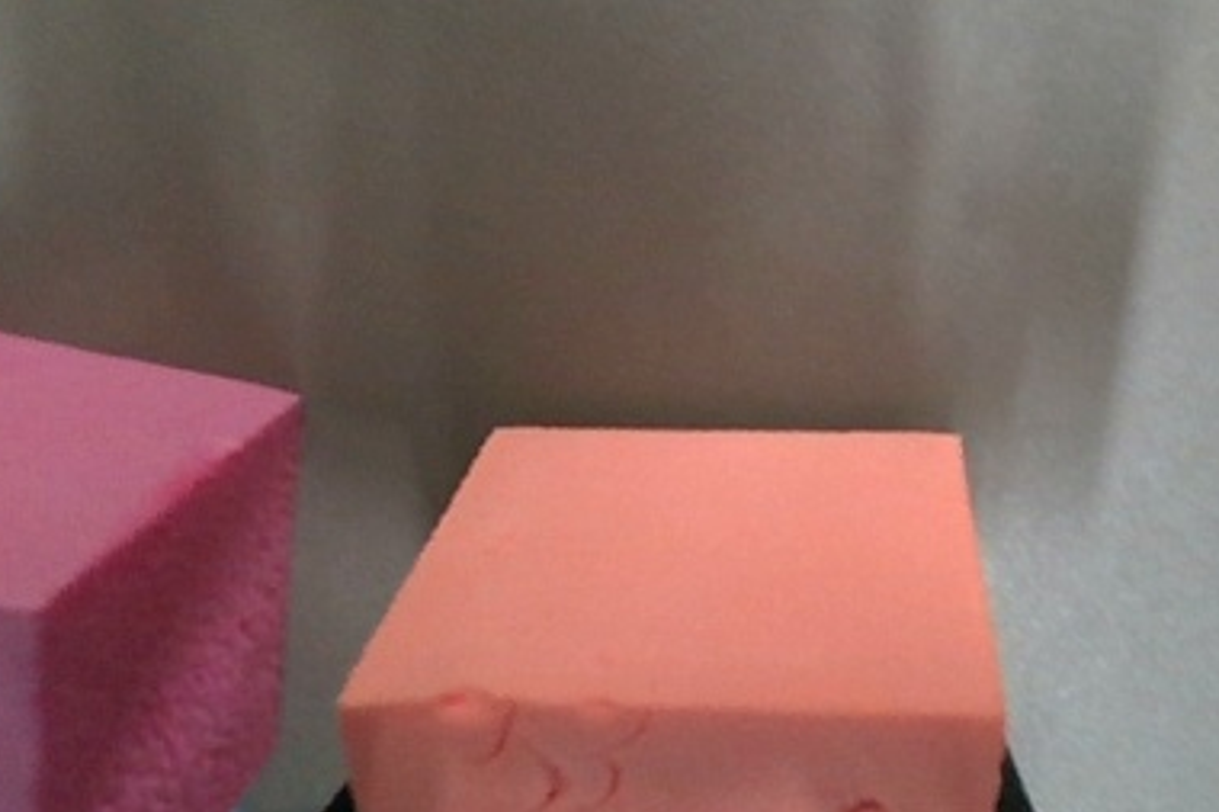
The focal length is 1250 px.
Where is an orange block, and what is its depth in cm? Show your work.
Position in the image: (668, 704)
Edges: (348, 752), (1002, 752)
Apparent span = 1002 - 348 = 654 px
Physical span ~ 5.8 cm
Depth = focal length * physical span / apparent span = 1250 * 5.8 / 654 = 11.1 cm
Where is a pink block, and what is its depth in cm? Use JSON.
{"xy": [20, 544], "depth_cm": 12.8}
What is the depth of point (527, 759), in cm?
10.9
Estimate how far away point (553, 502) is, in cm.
14.2
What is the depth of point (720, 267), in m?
0.16
